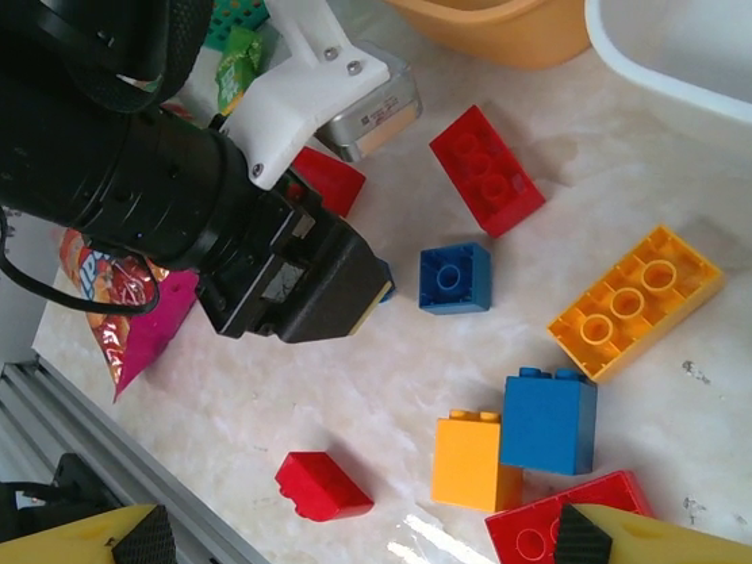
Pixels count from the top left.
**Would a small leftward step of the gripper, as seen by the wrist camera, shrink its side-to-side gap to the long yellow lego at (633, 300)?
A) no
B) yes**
A)

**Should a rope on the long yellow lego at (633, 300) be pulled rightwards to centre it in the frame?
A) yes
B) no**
B)

